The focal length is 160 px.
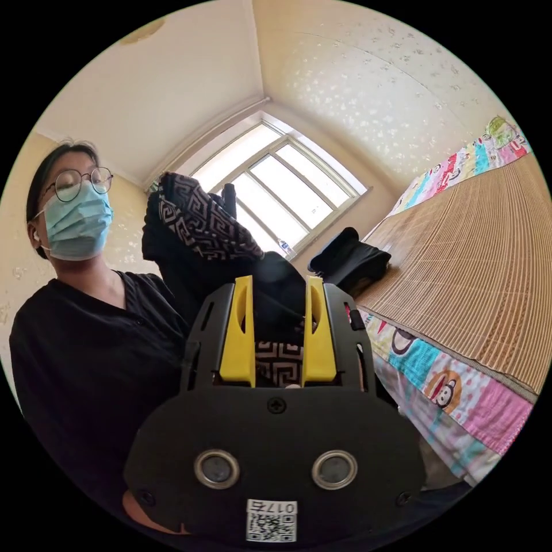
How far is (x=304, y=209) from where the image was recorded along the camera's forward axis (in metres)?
2.423

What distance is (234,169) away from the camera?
258.4cm

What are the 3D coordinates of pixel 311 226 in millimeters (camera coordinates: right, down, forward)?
(625, -877, 2397)

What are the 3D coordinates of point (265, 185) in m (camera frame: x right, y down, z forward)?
(-0.109, -1.697, 2.517)

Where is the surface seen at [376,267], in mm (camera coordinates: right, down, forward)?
(489, -73, 662)

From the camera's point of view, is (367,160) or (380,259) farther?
(367,160)

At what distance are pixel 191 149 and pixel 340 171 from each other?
2928mm

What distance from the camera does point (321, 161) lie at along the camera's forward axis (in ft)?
7.469

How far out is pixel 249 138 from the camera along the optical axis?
251.7 cm

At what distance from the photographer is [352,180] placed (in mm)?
2129

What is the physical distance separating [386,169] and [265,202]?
6.772 ft

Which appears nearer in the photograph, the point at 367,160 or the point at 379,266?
the point at 379,266

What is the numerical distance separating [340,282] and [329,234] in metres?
1.638

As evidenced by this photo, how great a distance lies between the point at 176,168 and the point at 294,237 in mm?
2819

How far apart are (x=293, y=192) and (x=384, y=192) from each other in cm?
152.3

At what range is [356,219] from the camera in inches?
82.23

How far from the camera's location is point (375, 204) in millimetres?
2025

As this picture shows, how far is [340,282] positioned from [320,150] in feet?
8.808

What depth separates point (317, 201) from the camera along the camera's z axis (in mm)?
2387

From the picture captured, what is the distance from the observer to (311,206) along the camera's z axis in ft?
7.890
